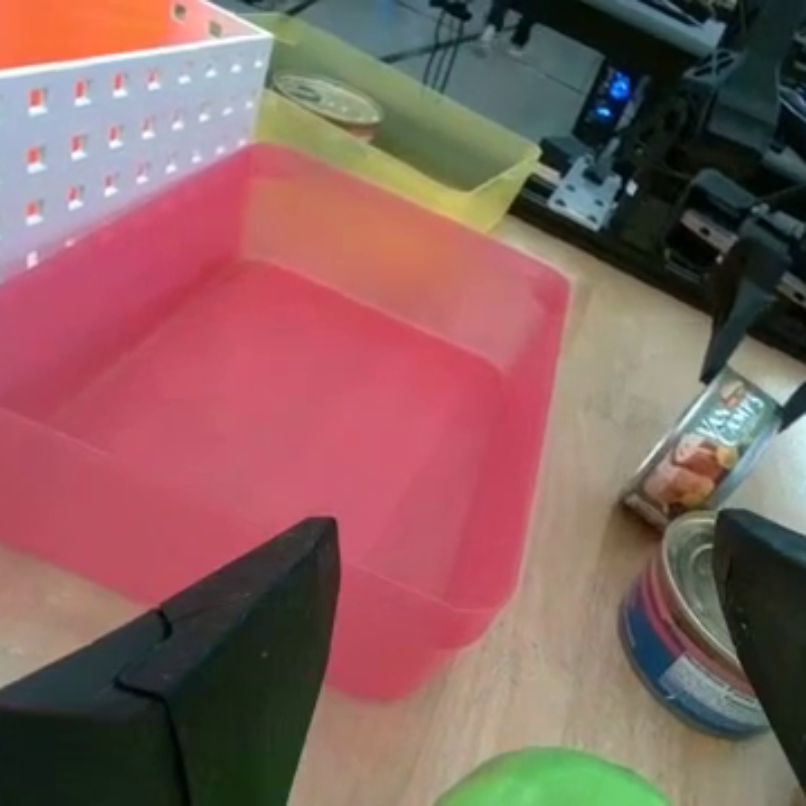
Prompt: how much to move the arm left or right and up or down so it lines up with the can at 677,639
(Unit: m)
Response: 0.072 m to the right; 0.117 m down.

Prompt: Please estimate how far the can at 677,639 lies ahead of the gripper tips along its pointing axis. (Unit: m)
Response: About 0.129 m.

Prompt: how far from the pink tray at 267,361 are the gripper tips right now
(Unit: m)
Response: About 0.273 m.

